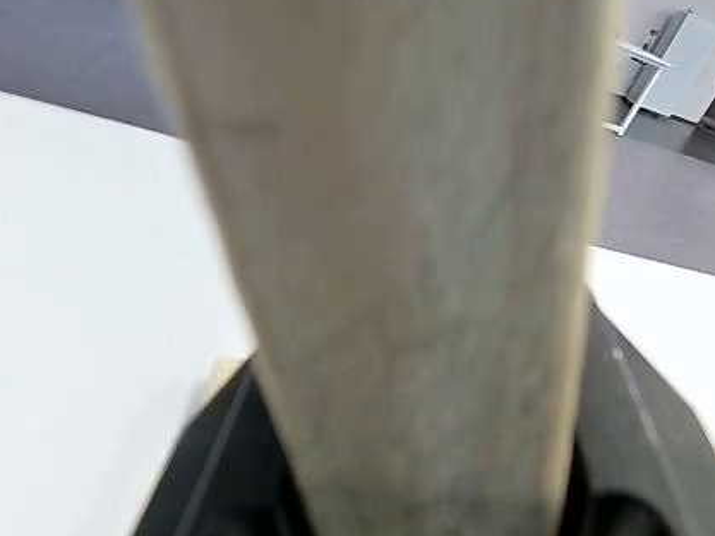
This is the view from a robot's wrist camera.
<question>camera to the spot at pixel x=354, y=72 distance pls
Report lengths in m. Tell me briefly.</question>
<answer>About 0.040m.</answer>
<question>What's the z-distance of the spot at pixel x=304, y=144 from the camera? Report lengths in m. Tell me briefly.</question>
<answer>Around 0.043m.</answer>
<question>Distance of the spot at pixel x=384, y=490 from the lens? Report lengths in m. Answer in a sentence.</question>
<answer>The camera is 0.057m from the spot at pixel x=384, y=490.</answer>
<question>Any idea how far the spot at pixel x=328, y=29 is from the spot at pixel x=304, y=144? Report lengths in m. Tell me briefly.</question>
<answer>0.009m</answer>
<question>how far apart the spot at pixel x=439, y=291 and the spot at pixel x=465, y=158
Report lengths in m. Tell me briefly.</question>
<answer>Around 0.013m.</answer>
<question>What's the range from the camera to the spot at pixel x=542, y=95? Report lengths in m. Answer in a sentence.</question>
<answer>That's 0.040m.</answer>
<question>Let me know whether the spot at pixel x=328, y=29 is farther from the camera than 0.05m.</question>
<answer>No</answer>
